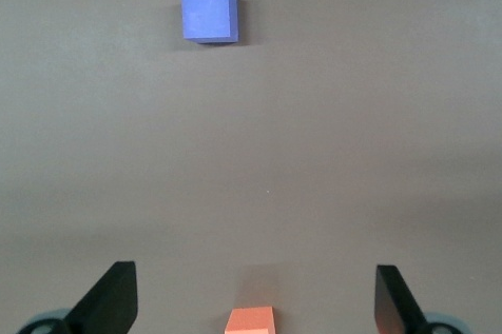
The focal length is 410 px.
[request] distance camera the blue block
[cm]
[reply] About 50.2 cm
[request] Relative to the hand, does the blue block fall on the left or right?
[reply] Left
